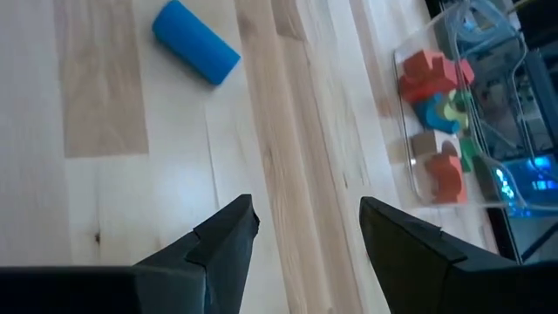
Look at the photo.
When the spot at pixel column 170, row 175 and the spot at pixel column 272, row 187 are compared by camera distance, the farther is the spot at pixel column 272, row 187.
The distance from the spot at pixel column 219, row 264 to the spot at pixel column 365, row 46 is 367mm.
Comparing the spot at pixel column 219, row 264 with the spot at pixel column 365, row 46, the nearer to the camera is the spot at pixel column 219, row 264.
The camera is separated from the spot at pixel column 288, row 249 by 234mm.
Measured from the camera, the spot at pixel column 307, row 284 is 237mm away.
